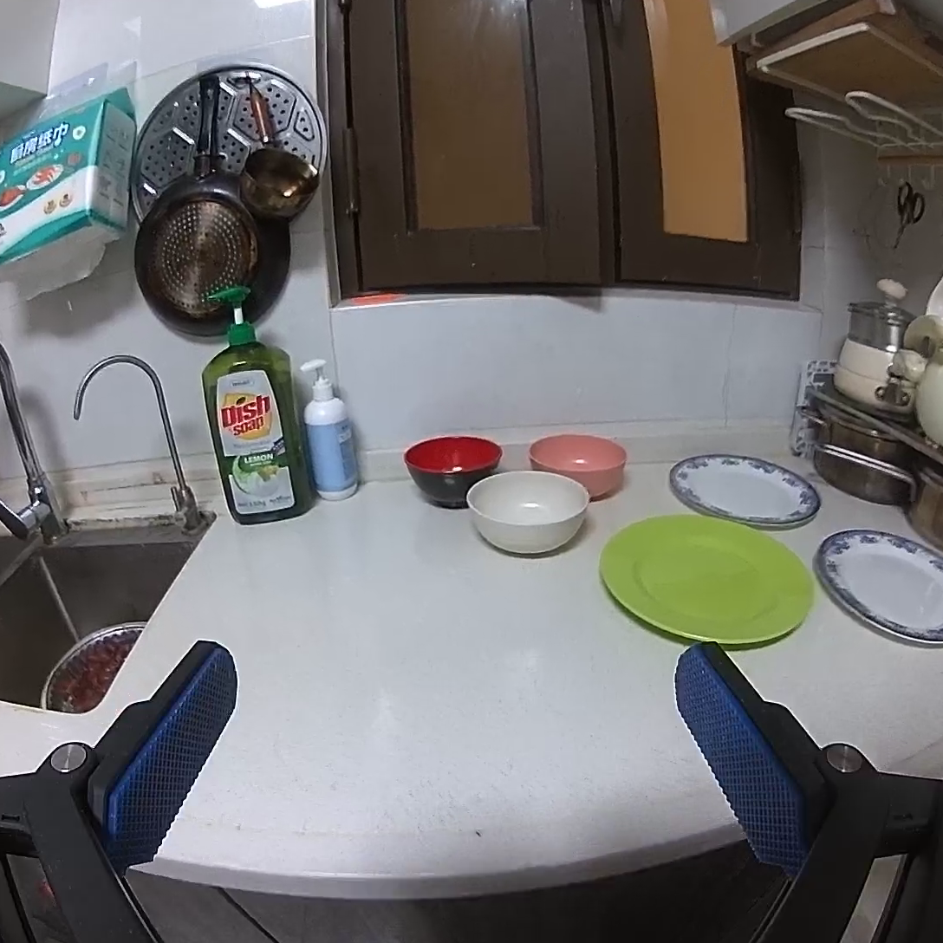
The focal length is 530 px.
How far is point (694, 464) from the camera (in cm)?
71.0
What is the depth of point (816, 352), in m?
0.700
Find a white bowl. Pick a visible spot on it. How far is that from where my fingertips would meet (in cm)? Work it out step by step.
Where the fingertips would meet: pixel (454, 631), depth ≈ 13.1 cm
White bowl: pixel (531, 501), depth ≈ 60.2 cm
Ahead = object depth - fingertip depth = 60.2 - 13.1 = 47.1 cm
Right of the fingertips ≈ 8.7 cm
Down from the fingertips ≈ -2.5 cm
Distance = √(ahead² + right² + down²) = √(47.1² + 8.7² + (-2.5)²) = 48.0 cm
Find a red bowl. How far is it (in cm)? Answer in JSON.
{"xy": [440, 478], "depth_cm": 60.5}
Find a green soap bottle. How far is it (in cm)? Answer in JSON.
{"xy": [247, 383], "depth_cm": 56.4}
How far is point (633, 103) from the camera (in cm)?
59.4
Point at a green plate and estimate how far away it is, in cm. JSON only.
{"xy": [695, 575], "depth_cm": 48.3}
